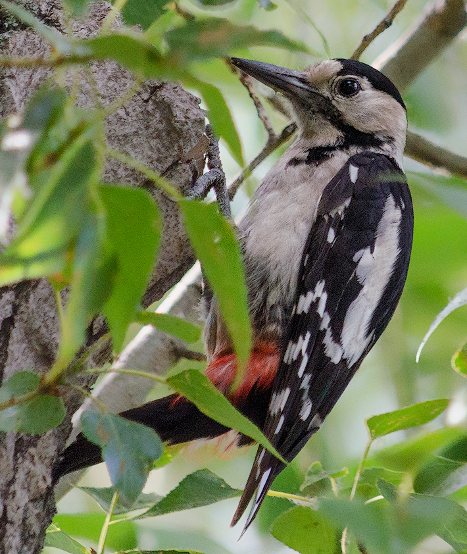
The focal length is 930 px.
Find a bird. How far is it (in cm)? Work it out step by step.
Pixel: (305, 268)
Edge pixels: (233, 522), (377, 71)
Span in pixels = √((377 - 233)² + (522 - 71)²) = 473 px
Real span ≈ 14.2 cm
Distance = focal length · real span / span in pixels = 930 · 14.2 / 473 = 27.9 cm
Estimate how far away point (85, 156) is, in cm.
15.4
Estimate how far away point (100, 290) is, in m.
0.152
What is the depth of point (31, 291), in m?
0.216
